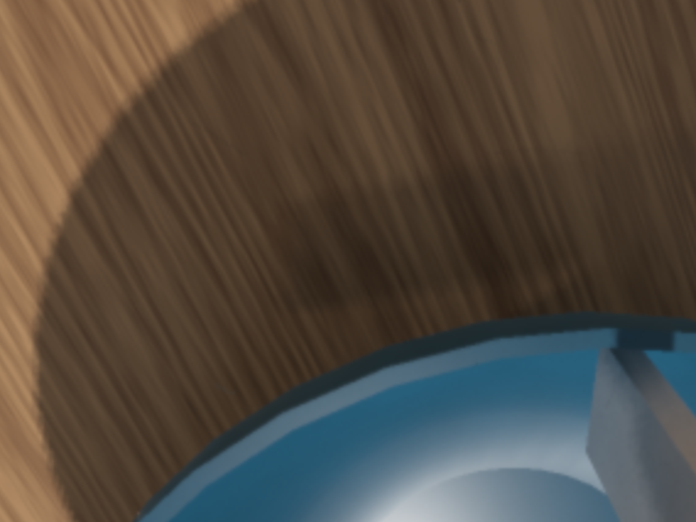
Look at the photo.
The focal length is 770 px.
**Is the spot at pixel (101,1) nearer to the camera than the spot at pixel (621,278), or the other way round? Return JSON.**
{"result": "spot at pixel (101,1)"}

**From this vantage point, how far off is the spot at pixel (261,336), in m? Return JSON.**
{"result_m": 0.164}

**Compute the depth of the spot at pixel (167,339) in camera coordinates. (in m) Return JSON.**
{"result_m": 0.164}

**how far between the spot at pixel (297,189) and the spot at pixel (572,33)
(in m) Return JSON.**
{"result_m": 0.061}

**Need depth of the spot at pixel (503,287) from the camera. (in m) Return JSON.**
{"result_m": 0.162}

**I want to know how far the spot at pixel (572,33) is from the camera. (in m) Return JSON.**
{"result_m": 0.145}

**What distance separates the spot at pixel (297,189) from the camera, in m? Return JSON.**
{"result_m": 0.154}

